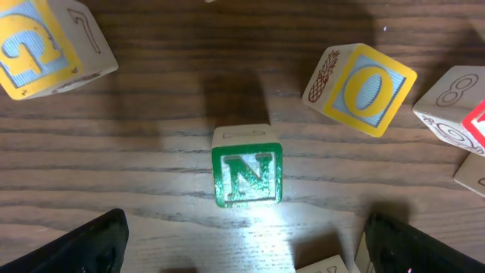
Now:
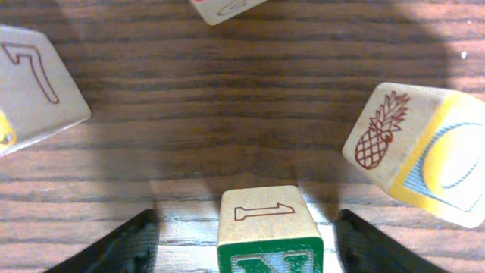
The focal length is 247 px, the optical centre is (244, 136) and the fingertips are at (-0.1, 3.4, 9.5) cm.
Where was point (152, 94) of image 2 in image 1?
[163, 53]
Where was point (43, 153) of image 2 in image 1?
[81, 97]
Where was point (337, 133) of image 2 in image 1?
[298, 84]
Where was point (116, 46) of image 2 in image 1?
[138, 17]
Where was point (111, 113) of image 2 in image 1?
[133, 66]
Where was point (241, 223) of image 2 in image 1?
[228, 139]
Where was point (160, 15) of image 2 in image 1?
out of view
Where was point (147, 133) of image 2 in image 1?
[159, 83]
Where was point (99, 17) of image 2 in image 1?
out of view
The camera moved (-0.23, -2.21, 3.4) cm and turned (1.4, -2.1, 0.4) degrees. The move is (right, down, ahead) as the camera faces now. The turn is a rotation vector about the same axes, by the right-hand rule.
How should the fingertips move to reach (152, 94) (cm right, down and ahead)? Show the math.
Same point in image 1: (163, 53)
Lens distortion: small
With the camera's turn undone = (163, 53) rotated by (-1.4, 2.1, -0.4) degrees = (173, 61)
Shift in y = 61 - 94 = -33 px
Pixels from centre = 61 - 136 = -75 px
Depth = (focal length * move down - pixels from centre * move ahead) / shift = (247 * (-2.21) - (-75) * 3.4) / (-33) = (-545.87 - (-255)) / (-33) = -290.87 / (-33) = 8.8 cm
Right of the camera = (x - centre x) * depth / focal length = (152 - 244) * 8.8 / 247 = -3.3 cm
Down from the camera = (y - centre y) * depth / focal length = (94 - 136) * 8.8 / 247 = -1.5 cm
From the fingertips = (right, down, depth) - fingertips = (-3.3, -1.5, 8.8) - (-0.1, 3.4, 9.5) = (-3.2, -4.9, -0.7) cm
Is that point where the fingertips would close? no
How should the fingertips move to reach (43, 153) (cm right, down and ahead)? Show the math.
Same point in image 1: (81, 97)
Lens distortion: small
With the camera's turn undone = (81, 97) rotated by (-1.4, 2.1, -0.4) degrees = (94, 105)
Shift in x = 94 - 43 = 51 px
Pixels from centre = 94 - 244 = -150 px
Depth = (focal length * move right - pixels from centre * move ahead) / shift = (247 * (-0.23) - (-150) * 3.4) / 51 = (-56.81 - (-510)) / 51 = 453.19 / 51 = 8.9 cm
Right of the camera = (x - centre x) * depth / focal length = (43 - 244) * 8.9 / 247 = -7.2 cm
Down from the camera = (y - centre y) * depth / focal length = (153 - 136) * 8.9 / 247 = 0.6 cm
From the fingertips = (right, down, depth) - fingertips = (-7.2, 0.6, 8.9) - (-0.1, 3.4, 9.5) = (-7.1, -2.8, -0.6) cm
Is that point where the fingertips would close? no
